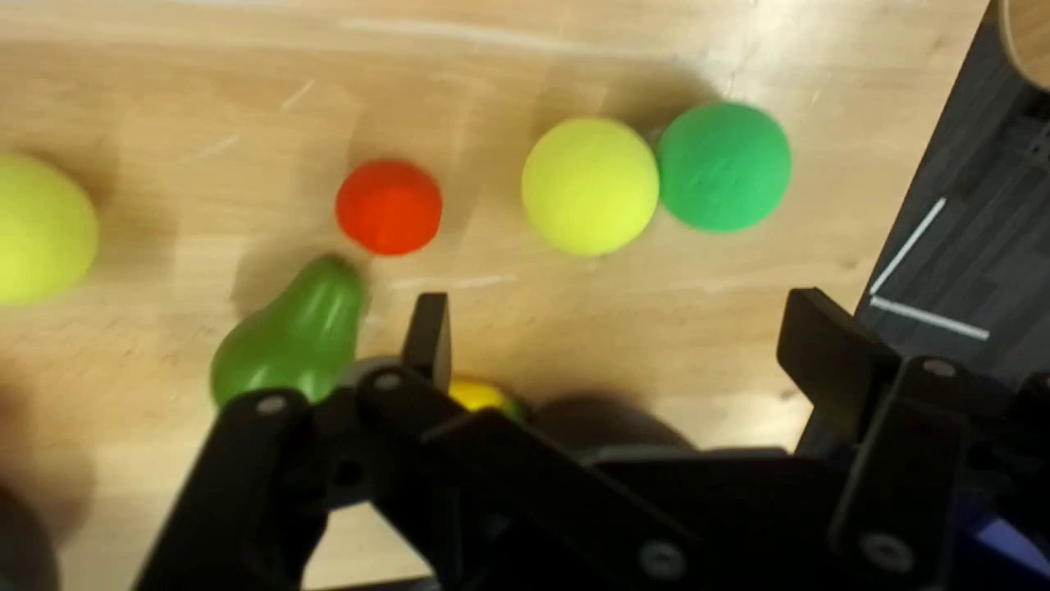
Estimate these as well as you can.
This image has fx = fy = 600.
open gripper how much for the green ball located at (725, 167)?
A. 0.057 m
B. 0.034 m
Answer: A
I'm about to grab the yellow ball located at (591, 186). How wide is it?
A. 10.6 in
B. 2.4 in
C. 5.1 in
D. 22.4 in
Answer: B
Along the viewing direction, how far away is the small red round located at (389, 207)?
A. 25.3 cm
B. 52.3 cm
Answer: A
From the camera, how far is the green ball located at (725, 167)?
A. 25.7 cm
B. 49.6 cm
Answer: A
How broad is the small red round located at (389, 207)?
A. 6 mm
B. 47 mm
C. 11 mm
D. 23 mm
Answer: B
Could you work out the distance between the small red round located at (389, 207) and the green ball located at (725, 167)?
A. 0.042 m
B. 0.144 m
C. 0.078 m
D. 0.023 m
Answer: B
